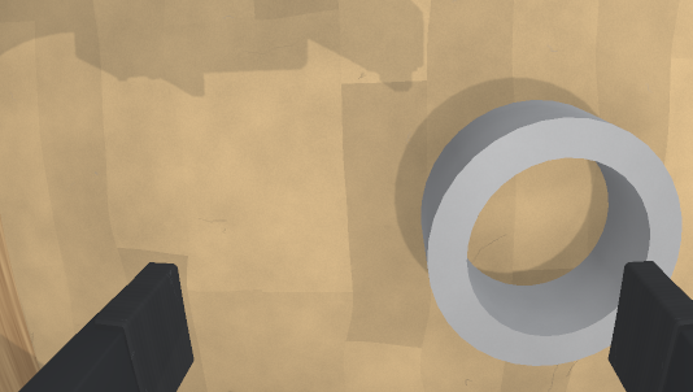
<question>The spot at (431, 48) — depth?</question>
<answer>23.1 centimetres</answer>
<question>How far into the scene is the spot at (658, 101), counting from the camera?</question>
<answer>22.9 centimetres</answer>
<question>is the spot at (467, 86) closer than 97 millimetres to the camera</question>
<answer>Nope</answer>
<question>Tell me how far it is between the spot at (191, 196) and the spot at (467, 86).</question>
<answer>13.8 centimetres</answer>
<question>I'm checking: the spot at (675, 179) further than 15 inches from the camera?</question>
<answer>Nope</answer>
